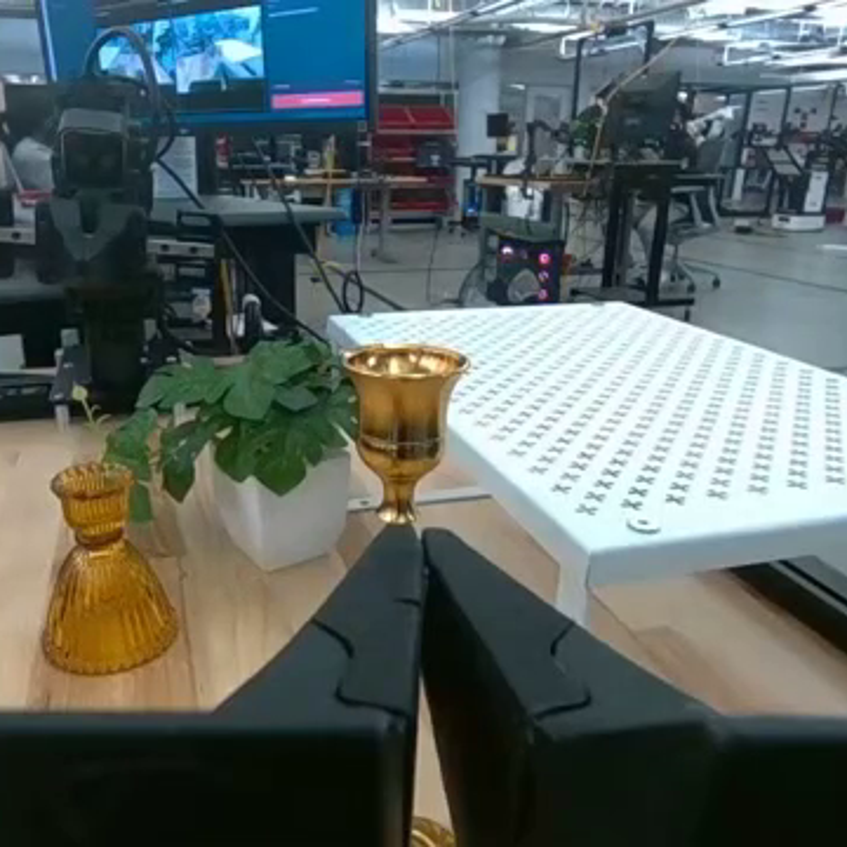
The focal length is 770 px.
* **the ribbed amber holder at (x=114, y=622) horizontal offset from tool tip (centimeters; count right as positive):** -13
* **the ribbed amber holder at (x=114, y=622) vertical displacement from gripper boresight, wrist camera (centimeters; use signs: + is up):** -17
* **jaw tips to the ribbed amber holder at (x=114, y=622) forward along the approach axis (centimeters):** 23
